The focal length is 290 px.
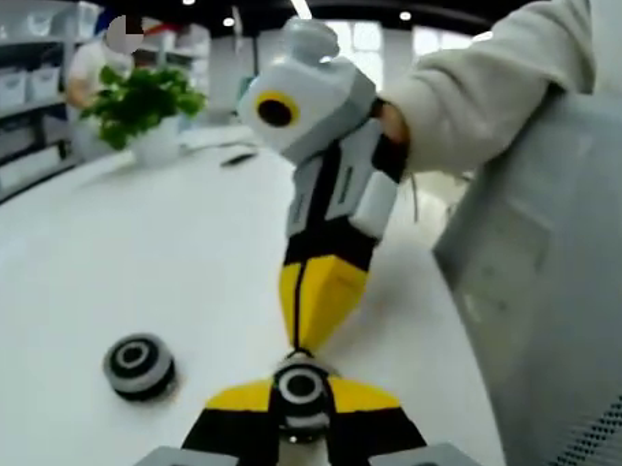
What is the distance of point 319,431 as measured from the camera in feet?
0.34

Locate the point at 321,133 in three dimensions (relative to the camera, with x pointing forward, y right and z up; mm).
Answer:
(168, 7, 60)

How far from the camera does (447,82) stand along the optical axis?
0.19 meters

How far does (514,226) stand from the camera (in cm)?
19.7

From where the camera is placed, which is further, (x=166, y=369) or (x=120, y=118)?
(x=120, y=118)

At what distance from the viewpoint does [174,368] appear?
0.14 metres

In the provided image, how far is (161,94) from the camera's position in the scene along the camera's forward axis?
1.968 ft

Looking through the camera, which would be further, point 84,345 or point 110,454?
point 84,345

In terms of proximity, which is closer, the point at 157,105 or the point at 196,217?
the point at 196,217

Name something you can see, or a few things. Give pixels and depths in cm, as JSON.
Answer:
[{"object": "wheel", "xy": [301, 388], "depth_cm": 12.0}]

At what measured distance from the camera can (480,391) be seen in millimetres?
125

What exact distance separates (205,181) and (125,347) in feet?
1.40

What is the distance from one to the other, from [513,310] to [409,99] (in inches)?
6.88

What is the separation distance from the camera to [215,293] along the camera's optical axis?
0.21 metres

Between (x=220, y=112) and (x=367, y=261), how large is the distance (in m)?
4.88

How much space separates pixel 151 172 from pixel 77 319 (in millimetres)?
547

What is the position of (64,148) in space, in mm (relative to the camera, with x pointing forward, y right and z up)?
(1920, -2298, 838)

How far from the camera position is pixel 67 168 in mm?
1837
